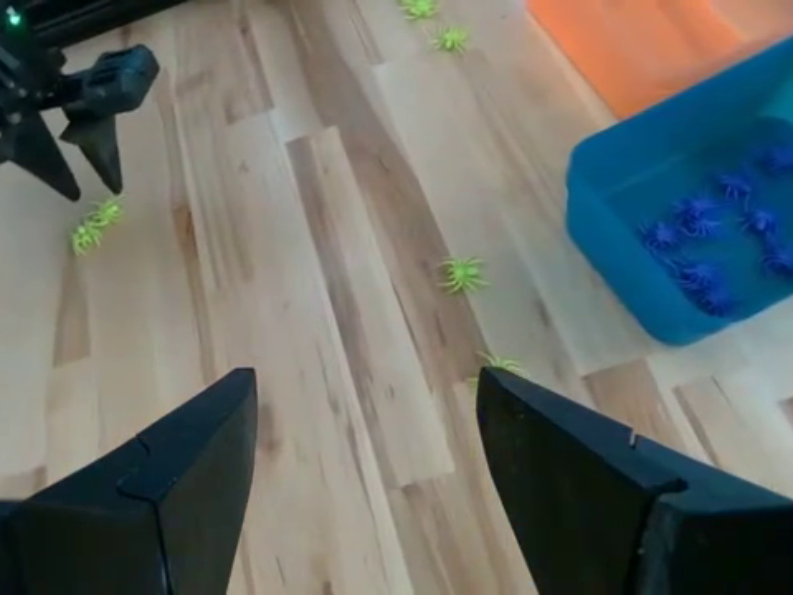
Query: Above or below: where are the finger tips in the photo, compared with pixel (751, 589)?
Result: above
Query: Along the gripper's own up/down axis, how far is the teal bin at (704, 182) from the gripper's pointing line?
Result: 0.4 cm up
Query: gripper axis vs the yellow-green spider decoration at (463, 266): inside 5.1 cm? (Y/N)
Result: N
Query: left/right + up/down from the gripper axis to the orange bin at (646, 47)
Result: 23.3 cm to the right / 9.2 cm up
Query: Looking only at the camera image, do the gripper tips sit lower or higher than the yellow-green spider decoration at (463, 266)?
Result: lower
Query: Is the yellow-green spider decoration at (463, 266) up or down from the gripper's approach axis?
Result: down
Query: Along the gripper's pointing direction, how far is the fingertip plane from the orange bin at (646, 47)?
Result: about 34.9 cm
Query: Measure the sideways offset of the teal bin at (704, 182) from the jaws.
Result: 23.7 cm to the right
